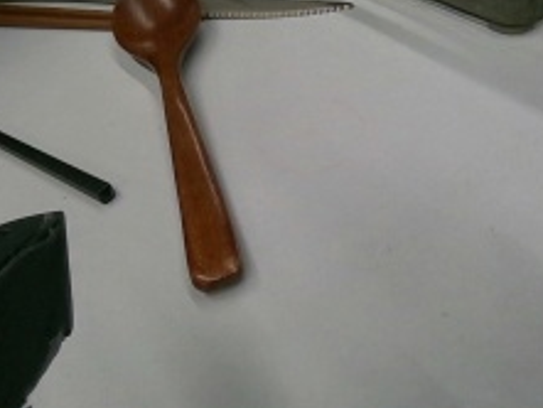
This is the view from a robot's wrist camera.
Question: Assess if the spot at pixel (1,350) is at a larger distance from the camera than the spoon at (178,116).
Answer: no

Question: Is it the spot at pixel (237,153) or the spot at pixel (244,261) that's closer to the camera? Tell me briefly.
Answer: The spot at pixel (244,261) is in front.

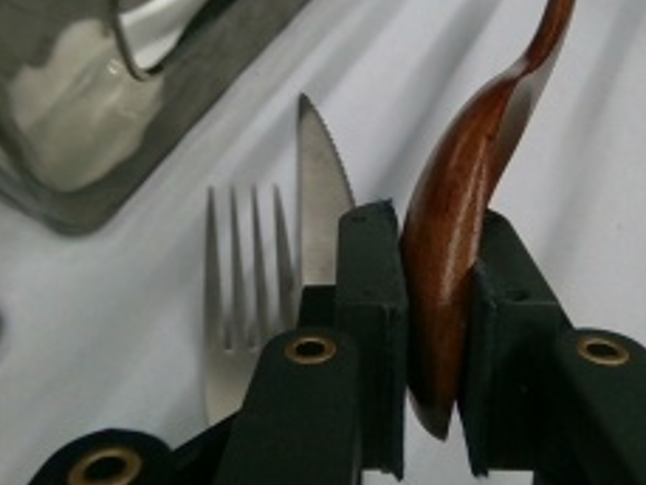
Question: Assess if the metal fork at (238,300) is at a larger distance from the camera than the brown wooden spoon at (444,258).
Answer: yes

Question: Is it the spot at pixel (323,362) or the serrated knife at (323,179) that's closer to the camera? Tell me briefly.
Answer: The spot at pixel (323,362) is in front.

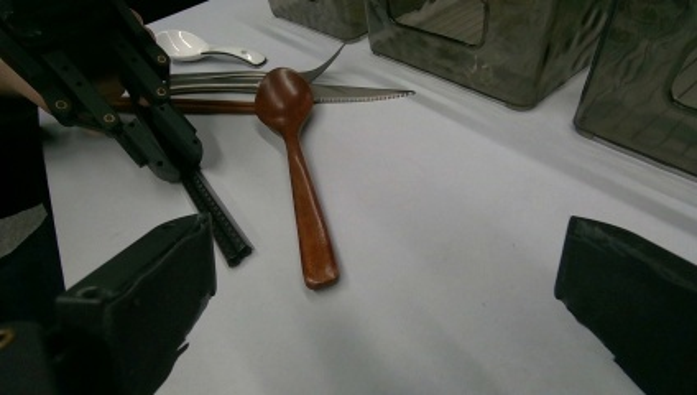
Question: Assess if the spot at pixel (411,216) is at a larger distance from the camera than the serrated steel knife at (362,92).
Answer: no

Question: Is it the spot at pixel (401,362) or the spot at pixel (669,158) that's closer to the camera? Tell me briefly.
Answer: The spot at pixel (401,362) is in front.

